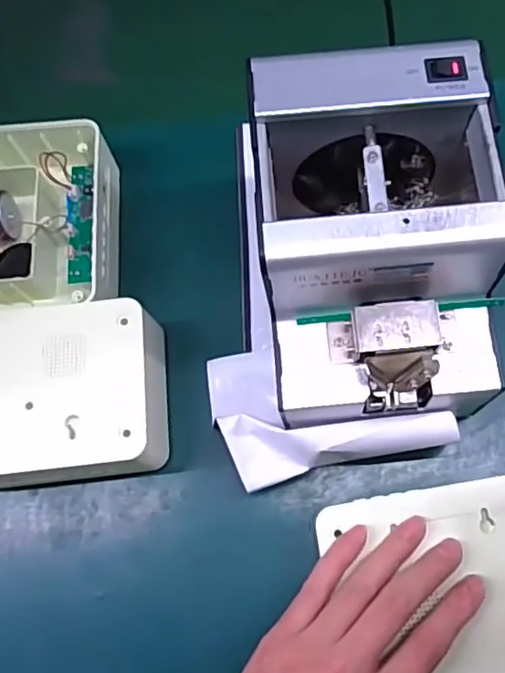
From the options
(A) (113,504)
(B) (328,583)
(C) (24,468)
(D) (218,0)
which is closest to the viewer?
(B) (328,583)

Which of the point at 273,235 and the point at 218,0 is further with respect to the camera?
the point at 218,0

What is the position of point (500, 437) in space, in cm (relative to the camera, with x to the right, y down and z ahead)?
(16.8, 6.9, 38.1)

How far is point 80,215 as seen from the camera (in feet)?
1.437

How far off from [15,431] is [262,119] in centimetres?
22.9

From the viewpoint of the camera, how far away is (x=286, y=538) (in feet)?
1.259

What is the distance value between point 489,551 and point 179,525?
19.5 centimetres

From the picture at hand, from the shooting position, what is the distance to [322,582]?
306 mm

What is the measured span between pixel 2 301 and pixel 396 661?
1.144 feet

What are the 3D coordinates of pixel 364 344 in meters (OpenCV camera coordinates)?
(0.060, 0.005, 0.308)

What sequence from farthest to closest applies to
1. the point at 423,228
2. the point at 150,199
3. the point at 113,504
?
1. the point at 150,199
2. the point at 113,504
3. the point at 423,228

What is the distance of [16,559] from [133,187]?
27.8cm

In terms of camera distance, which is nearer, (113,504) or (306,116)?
(306,116)

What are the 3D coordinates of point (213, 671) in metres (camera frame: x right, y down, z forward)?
(-0.023, 0.208, 0.364)

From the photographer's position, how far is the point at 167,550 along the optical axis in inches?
15.33

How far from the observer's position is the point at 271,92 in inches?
12.30

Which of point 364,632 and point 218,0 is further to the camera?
point 218,0

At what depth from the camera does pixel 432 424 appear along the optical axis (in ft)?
1.111

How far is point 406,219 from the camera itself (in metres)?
0.280

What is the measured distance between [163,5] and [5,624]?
1.707ft

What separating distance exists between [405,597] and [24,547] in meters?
0.250

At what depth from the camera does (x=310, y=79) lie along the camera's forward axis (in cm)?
31.5

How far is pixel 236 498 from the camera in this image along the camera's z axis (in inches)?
15.42
